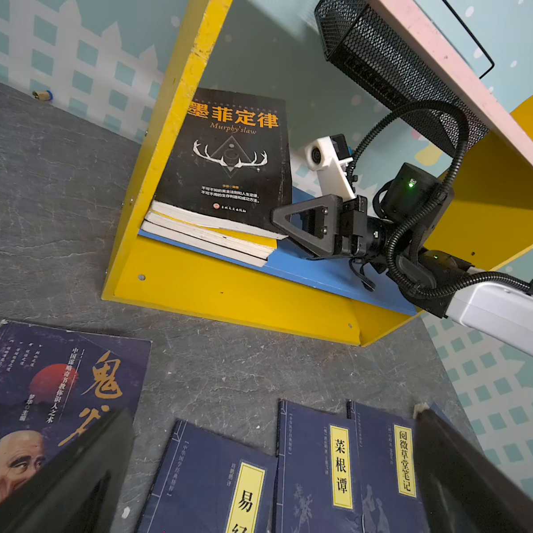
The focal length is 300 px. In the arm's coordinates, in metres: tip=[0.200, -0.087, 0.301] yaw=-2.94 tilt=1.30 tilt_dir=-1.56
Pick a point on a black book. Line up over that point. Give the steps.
Black book: at (316, 439)
Spot straight below the gripper: (90, 523)
Offset right in the image ~ 0.264 m
Offset up in the image ~ 0.095 m
Image right, in the arm's axes = (cos(yaw), sin(yaw)) = (cos(-2.94), sin(-2.94)) = (-0.980, -0.200)
Image up, in the arm's axes = (-sin(yaw), cos(yaw)) = (0.200, -0.980)
Move = offset right * image right + offset up * image up = 0.264 * (-0.980, -0.200) + 0.095 * (0.200, -0.980) = (-0.240, -0.146) m
Target = tip + move = (0.200, -0.087) + (-0.240, -0.146) = (-0.040, -0.233) m
Length of the move = sqrt((-0.240)**2 + (-0.146)**2) = 0.281 m
Lined up before moving (within 0.02 m)? 0.281 >= 0.02, so no
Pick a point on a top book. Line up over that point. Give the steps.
Top book: at (224, 184)
Spot straight below the gripper: (90, 523)
Offset right in the image ~ 0.006 m
Offset up in the image ~ 0.257 m
Image right, in the arm's axes = (cos(yaw), sin(yaw)) = (cos(-2.94), sin(-2.94)) = (-0.980, -0.200)
Image up, in the arm's axes = (-sin(yaw), cos(yaw)) = (0.200, -0.980)
Move = offset right * image right + offset up * image up = 0.006 * (-0.980, -0.200) + 0.257 * (0.200, -0.980) = (0.046, -0.253) m
Target = tip + move = (0.200, -0.087) + (0.046, -0.253) = (0.246, -0.340) m
Length of the move = sqrt(0.046**2 + (-0.253)**2) = 0.257 m
Lined up before moving (within 0.02 m)? 0.257 >= 0.02, so no
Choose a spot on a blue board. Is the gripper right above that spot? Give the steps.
Blue board: at (328, 274)
Spot straight below the gripper: (90, 523)
Offset right in the image ~ 0.205 m
Offset up in the image ~ 0.266 m
Image right, in the arm's axes = (cos(yaw), sin(yaw)) = (cos(-2.94), sin(-2.94)) = (-0.980, -0.200)
Image up, in the arm's axes = (-sin(yaw), cos(yaw)) = (0.200, -0.980)
Move = offset right * image right + offset up * image up = 0.205 * (-0.980, -0.200) + 0.266 * (0.200, -0.980) = (-0.148, -0.302) m
Target = tip + move = (0.200, -0.087) + (-0.148, -0.302) = (0.052, -0.389) m
Length of the move = sqrt((-0.148)**2 + (-0.302)**2) = 0.336 m
Lined up (within 0.02 m)? 0.336 >= 0.02, so no
